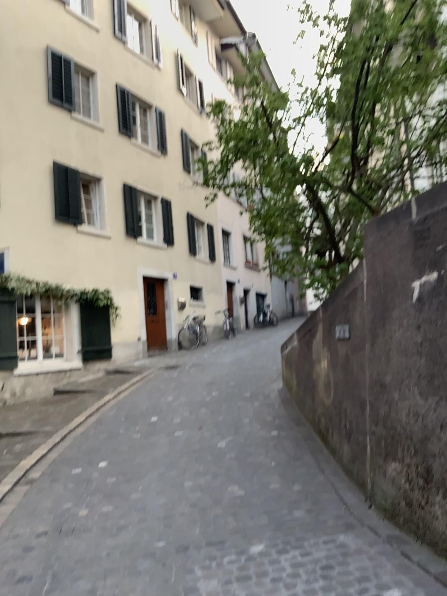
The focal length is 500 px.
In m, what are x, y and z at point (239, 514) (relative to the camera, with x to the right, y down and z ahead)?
(0.11, 1.63, 3.73)

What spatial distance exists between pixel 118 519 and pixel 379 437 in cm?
207

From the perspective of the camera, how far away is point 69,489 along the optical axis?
15.3ft

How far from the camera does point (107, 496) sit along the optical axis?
14.3 ft

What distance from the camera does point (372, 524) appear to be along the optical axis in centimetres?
338

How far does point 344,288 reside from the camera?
4512 mm

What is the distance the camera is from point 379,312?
3635mm

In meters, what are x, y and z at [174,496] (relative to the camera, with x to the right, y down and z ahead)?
(-0.42, 1.68, 4.21)

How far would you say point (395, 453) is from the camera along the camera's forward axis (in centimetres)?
332

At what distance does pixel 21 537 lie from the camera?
3715mm

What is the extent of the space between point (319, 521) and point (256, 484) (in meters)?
0.90

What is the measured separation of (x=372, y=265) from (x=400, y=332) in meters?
0.62

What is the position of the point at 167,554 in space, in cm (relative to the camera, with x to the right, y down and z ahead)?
(-37, 166, 322)

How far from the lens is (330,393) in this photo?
15.7 feet

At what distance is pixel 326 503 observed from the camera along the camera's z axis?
3793 millimetres
